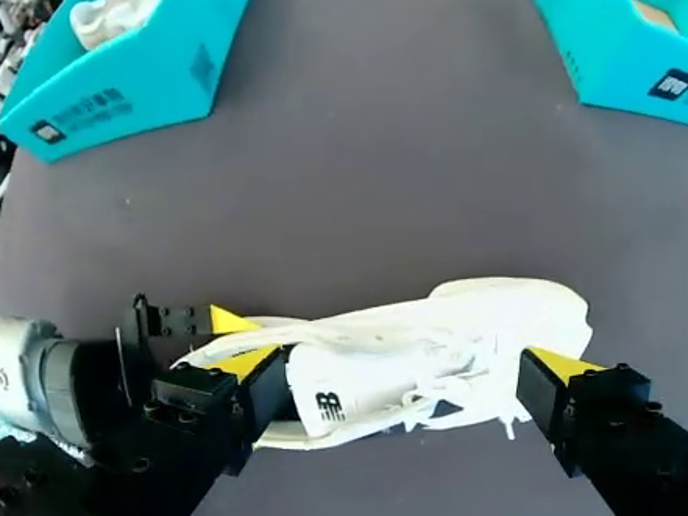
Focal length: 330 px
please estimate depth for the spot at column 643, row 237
Its depth is about 229 mm.

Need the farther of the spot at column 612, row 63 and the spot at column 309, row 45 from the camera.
Farther: the spot at column 309, row 45

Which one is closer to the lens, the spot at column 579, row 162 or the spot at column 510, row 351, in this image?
The spot at column 510, row 351 is nearer the lens.

